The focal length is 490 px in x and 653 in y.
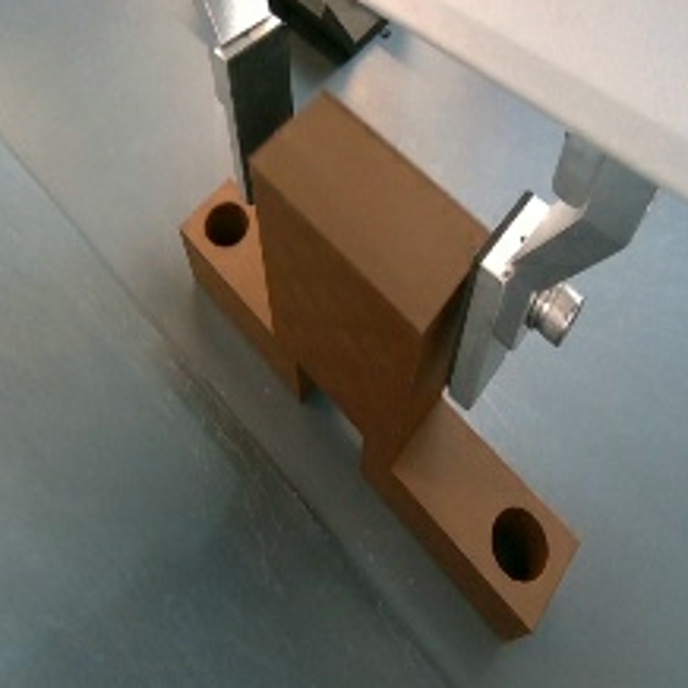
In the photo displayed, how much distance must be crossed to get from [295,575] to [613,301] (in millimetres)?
183

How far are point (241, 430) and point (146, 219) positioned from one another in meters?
0.104

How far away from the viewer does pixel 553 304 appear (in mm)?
117

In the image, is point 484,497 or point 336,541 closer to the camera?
point 484,497

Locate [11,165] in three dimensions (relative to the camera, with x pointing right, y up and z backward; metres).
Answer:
(-0.167, 0.067, -0.243)

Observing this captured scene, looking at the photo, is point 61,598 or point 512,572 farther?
point 512,572

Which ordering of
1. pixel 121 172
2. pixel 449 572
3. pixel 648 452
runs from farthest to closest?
pixel 121 172 > pixel 648 452 > pixel 449 572

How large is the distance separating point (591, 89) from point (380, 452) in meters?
0.125

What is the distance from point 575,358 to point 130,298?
0.693 ft

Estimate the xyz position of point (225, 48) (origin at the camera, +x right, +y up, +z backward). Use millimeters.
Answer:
(-34, 63, -141)

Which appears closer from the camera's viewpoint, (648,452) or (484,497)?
(484,497)

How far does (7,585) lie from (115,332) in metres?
0.100

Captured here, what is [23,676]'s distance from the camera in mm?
98

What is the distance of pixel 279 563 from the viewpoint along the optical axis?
15.9 cm

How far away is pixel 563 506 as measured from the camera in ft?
0.662

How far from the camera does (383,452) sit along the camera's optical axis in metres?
0.172

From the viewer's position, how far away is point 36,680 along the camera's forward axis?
99 millimetres

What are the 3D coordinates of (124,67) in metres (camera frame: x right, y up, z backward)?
(-0.132, 0.124, -0.295)

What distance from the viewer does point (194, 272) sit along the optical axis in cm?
23.3

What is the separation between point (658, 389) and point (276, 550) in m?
0.179

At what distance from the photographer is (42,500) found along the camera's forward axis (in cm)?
12.9

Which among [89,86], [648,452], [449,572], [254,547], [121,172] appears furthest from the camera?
[89,86]

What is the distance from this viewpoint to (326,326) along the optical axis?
15.1 cm
